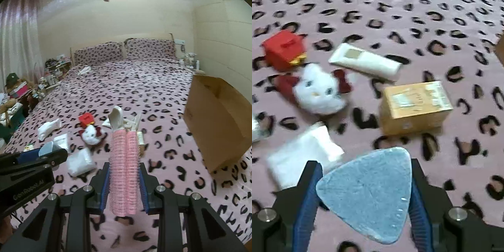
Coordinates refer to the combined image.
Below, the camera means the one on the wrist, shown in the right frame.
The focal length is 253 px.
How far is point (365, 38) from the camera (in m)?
0.435
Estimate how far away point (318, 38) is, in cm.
43.3
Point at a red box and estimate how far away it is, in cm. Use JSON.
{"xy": [285, 50], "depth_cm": 36.5}
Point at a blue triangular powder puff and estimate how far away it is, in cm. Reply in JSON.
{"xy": [365, 192], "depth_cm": 9.7}
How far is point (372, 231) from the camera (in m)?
0.090
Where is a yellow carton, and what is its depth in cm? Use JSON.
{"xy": [415, 107], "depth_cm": 29.7}
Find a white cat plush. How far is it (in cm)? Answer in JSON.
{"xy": [320, 91], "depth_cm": 30.2}
